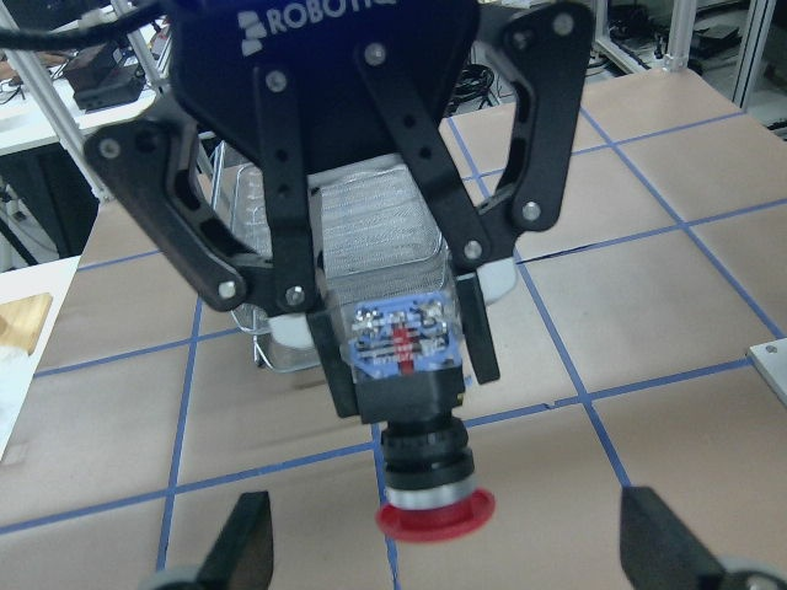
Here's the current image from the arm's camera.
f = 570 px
the red cap left or right of hand: left
the red cap camera depth (centimeters): 27
